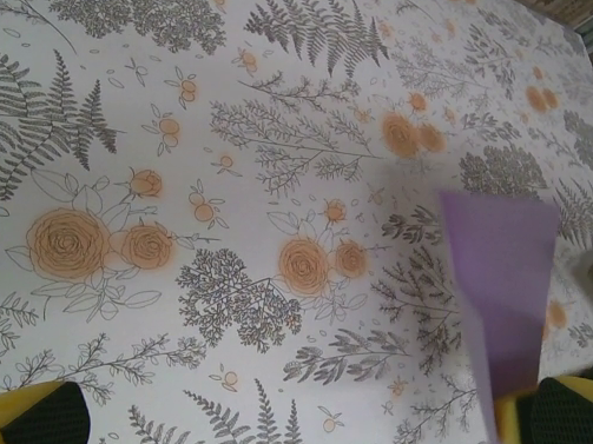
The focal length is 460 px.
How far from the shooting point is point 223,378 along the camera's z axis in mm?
263

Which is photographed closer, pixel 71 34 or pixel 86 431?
pixel 86 431

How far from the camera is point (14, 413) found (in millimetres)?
75

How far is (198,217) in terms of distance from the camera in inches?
11.37

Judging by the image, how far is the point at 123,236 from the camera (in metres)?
0.261

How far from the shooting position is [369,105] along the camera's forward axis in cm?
41.1

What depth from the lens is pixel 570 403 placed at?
0.080m

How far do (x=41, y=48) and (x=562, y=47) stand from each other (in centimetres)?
71.8

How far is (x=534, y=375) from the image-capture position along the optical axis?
0.276 meters

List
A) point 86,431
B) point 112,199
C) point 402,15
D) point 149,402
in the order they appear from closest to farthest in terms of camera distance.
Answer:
point 86,431 < point 149,402 < point 112,199 < point 402,15

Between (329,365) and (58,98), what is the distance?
0.768 ft

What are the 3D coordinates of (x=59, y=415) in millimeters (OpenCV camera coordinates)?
(-44, 36, 85)

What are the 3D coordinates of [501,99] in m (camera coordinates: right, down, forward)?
(0.242, -0.145, 0.541)

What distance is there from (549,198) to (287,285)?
379 millimetres

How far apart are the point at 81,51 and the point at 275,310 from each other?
0.662 ft

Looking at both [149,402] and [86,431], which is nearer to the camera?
[86,431]

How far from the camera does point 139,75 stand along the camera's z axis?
11.82 inches

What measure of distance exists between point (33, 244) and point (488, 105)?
47.6 cm

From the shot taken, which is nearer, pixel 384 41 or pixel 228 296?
pixel 228 296

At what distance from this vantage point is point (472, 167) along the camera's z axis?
18.22 inches

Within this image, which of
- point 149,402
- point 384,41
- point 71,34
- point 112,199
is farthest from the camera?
point 384,41

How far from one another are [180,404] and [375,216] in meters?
0.204

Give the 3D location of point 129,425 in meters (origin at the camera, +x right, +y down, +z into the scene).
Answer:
(-0.085, 0.104, 0.230)
